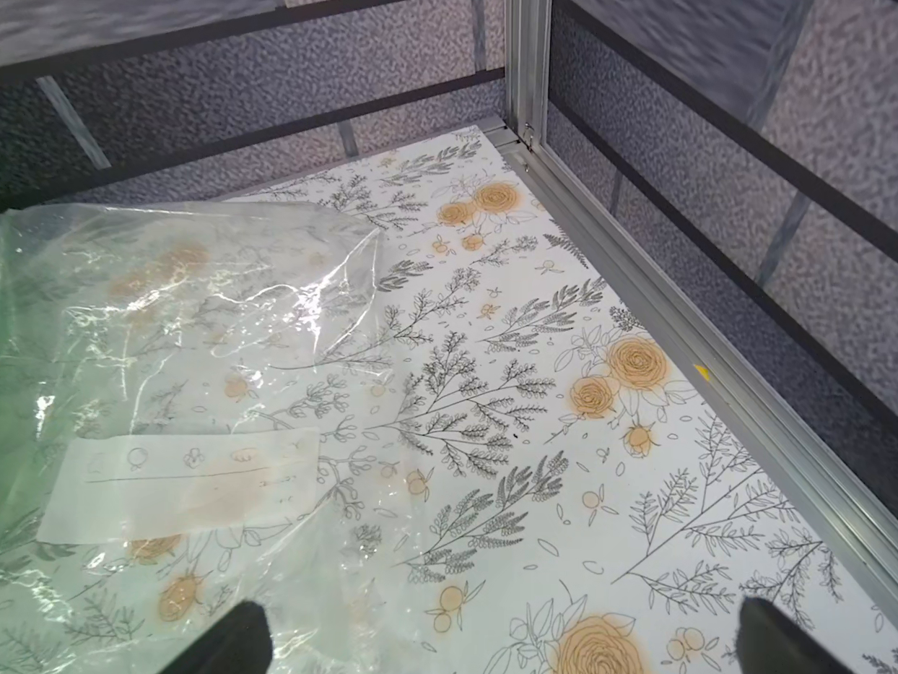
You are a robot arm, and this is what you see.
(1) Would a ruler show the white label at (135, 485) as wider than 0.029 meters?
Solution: Yes
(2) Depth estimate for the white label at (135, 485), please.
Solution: Roughly 0.283 meters
